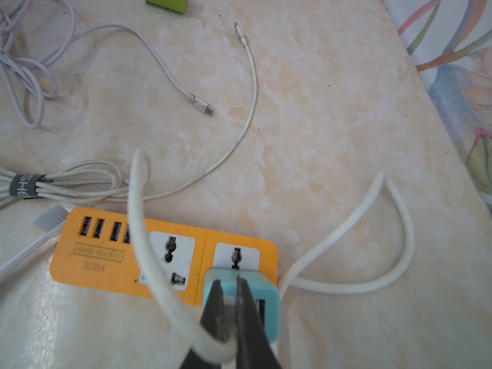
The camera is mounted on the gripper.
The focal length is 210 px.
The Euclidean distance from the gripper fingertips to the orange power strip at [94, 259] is 0.10 m.
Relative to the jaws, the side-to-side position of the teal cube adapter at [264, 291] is 0.02 m right.
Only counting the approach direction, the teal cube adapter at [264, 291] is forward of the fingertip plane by 0.01 m.
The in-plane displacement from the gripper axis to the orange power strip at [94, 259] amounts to 0.09 m left and 0.02 m down.
